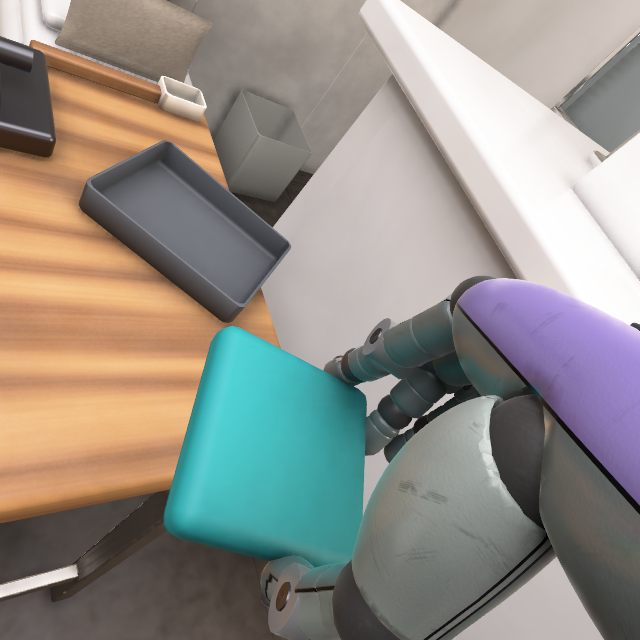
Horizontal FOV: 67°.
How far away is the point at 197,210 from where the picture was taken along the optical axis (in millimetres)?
477

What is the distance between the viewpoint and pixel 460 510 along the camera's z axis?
0.252 ft

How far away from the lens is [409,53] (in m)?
0.607

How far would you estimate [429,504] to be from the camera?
0.080 meters

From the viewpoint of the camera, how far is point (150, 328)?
0.375m

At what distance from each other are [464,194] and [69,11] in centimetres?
89.3

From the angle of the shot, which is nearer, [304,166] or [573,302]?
[573,302]

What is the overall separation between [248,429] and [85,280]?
0.892 ft

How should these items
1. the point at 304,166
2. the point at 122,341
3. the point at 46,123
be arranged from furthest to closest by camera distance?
the point at 304,166, the point at 46,123, the point at 122,341

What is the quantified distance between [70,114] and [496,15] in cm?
170.0

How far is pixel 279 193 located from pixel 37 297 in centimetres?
170.6

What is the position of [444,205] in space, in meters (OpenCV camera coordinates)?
(0.154, -0.142, 0.594)

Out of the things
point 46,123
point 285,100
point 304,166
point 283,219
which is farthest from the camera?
point 304,166

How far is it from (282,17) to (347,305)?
1.365 m

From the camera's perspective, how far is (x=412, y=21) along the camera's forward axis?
2.137ft

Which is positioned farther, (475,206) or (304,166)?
(304,166)

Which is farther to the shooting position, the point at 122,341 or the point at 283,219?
the point at 283,219

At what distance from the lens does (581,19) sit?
1440mm

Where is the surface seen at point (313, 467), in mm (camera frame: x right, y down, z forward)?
(-2, 50, 162)

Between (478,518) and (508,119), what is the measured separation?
713 millimetres

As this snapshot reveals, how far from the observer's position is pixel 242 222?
0.493 m

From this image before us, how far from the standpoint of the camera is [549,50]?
151.0cm

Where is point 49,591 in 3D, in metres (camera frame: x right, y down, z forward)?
(-0.503, 0.504, 0.892)
